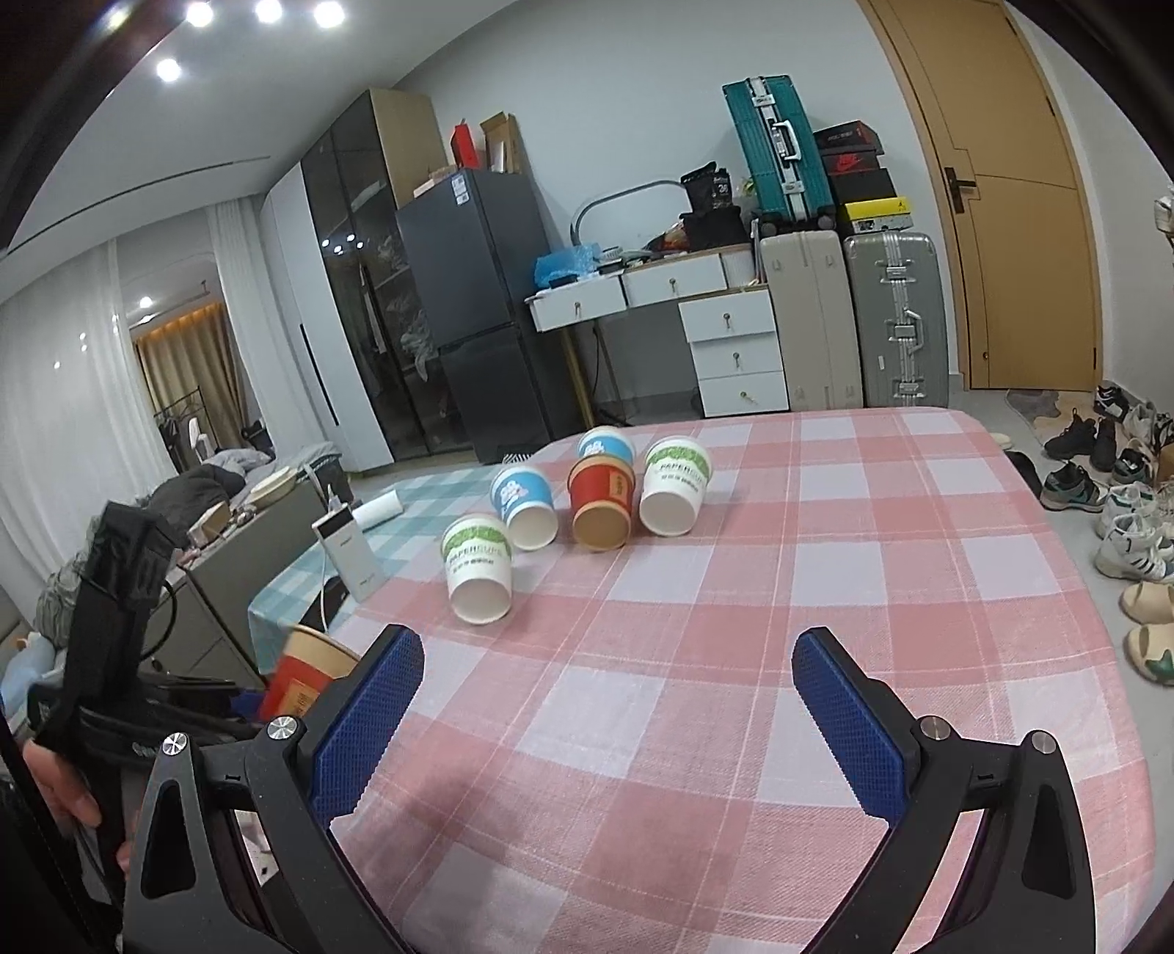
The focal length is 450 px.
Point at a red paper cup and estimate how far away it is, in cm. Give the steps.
Location: (601, 485)
Edges: (601, 454), (601, 550)
Apparent size = 550 - 454 = 96 px
Real size ~ 10.2 cm
Distance = focal length * real size / apparent size = 450 * 10.2 / 96 = 47.8 cm
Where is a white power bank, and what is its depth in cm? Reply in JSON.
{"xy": [340, 534], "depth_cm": 63.4}
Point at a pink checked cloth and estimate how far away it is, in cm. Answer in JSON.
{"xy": [609, 766], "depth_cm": 22.9}
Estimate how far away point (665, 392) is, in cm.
236.5
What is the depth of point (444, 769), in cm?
24.8
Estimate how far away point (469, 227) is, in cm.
169.2
